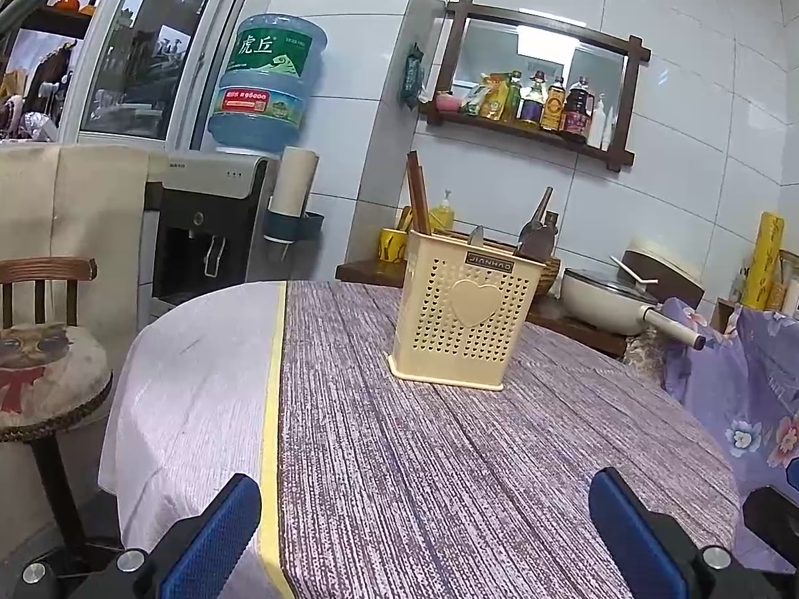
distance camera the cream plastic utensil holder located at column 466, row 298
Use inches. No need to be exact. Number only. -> 17
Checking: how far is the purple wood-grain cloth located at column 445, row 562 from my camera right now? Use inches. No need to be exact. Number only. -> 8
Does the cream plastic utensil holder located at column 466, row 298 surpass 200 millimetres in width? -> No.
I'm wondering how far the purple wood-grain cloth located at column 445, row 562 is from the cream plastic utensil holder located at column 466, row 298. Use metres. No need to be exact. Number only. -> 0.28
